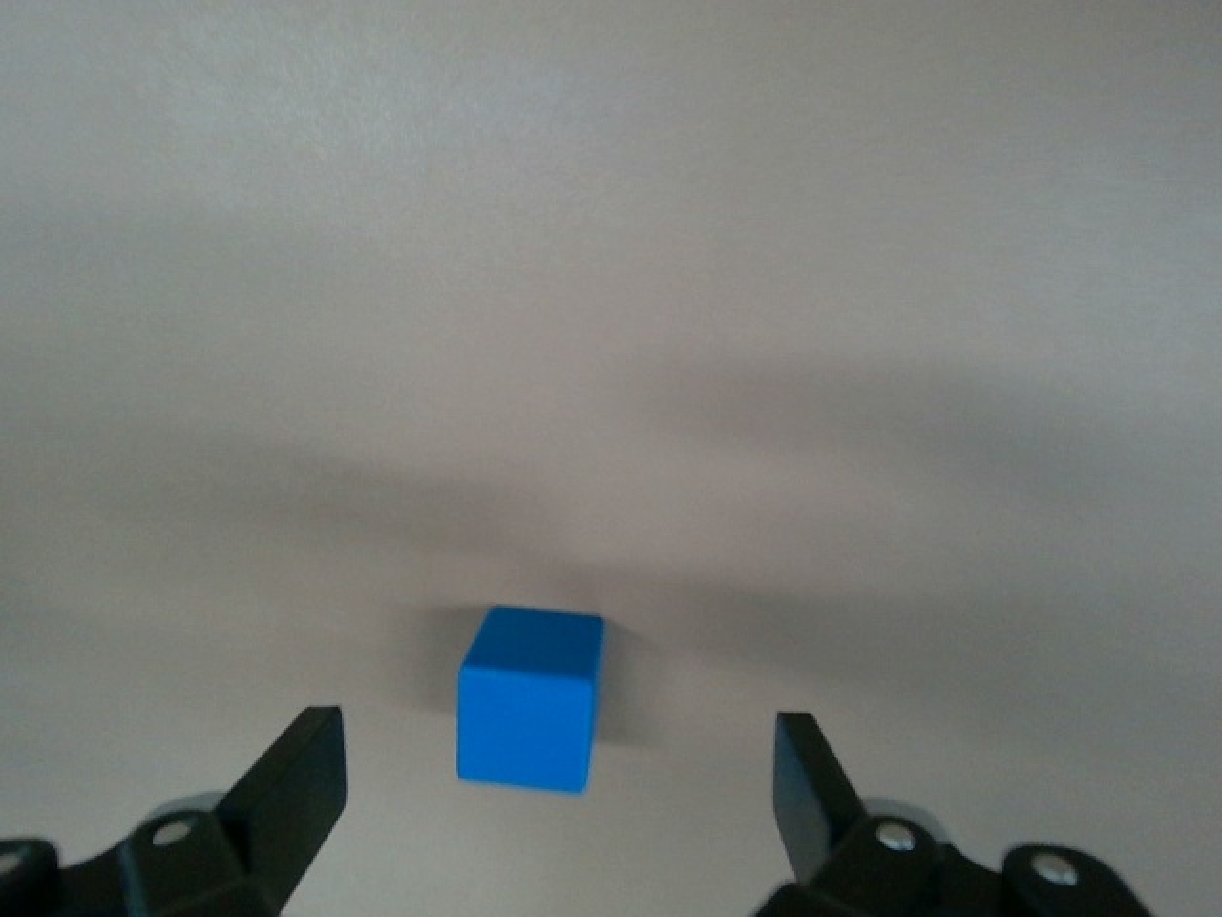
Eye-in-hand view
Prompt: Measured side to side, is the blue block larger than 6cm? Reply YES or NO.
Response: NO.

